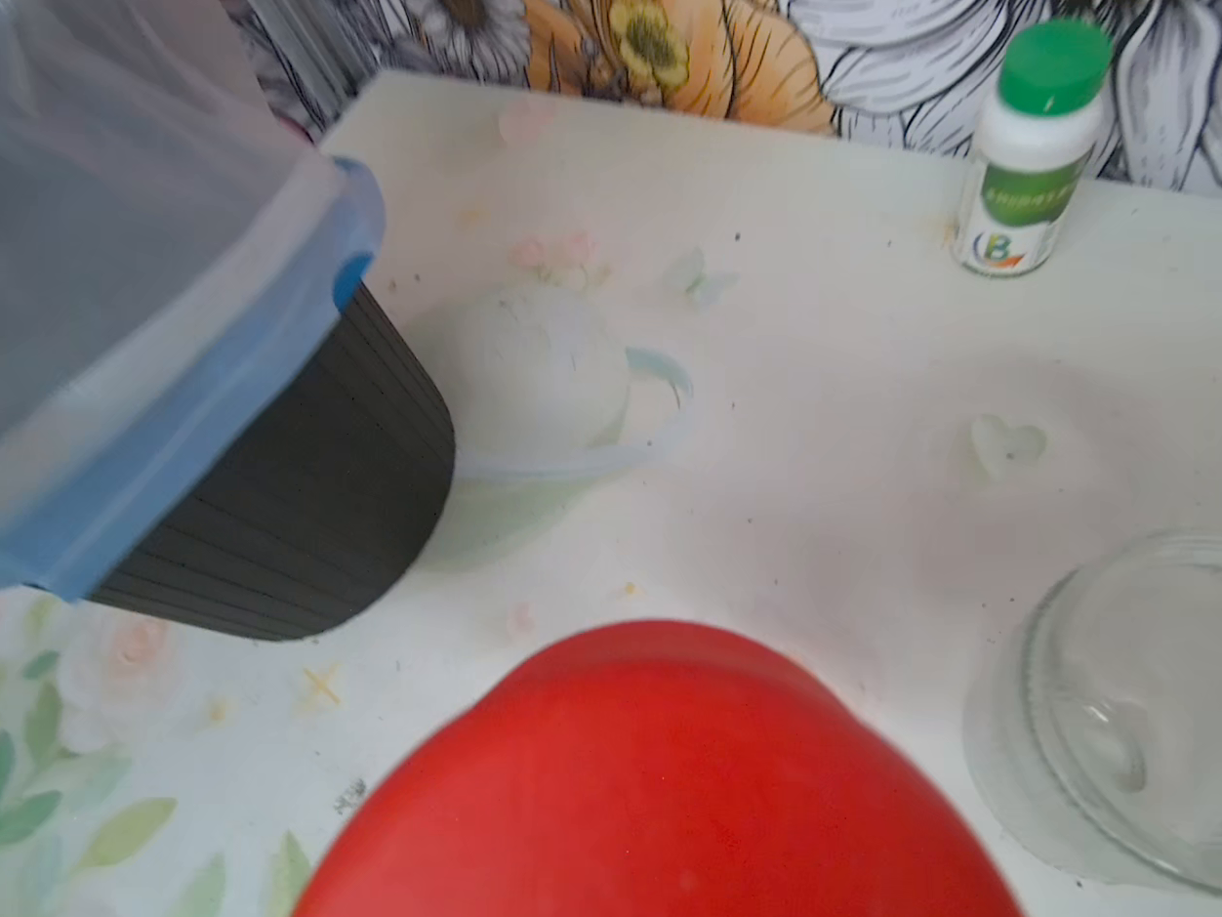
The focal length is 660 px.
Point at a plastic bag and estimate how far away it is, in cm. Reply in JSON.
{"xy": [21, 190], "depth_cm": 15.3}
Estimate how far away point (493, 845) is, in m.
0.056
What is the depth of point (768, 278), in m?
0.394
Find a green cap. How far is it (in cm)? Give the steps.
Position in the image: (1056, 60)
Edges: (1045, 115), (1066, 19)
Apparent span = sqrt((1066 - 1045)^2 + (115 - 19)^2) = 98 px
True span: about 4.0 cm
Depth = focal length * true span / apparent span = 660 * 4.0 / 98 = 26.9 cm
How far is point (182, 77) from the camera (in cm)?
19.5
